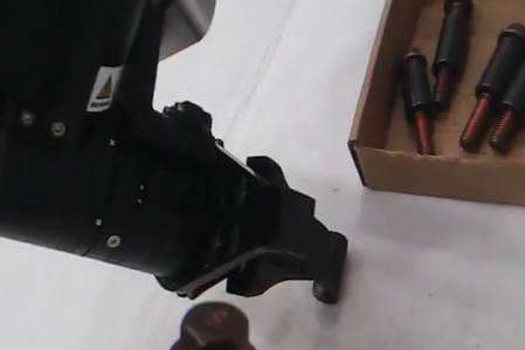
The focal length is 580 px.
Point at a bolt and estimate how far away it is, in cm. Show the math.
Position in the image: (512, 48)
Opposite edges: (465, 149), (522, 25)
Size in pixels = √((522 − 465)² + (149 − 25)²) = 136 px
Physical size ≈ 7.4 cm
Depth = focal length × physical size ÷ size in pixels = 580 × 7.4 ÷ 136 = 31.6 cm
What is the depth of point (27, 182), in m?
0.205
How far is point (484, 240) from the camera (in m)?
0.294
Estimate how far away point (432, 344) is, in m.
0.286
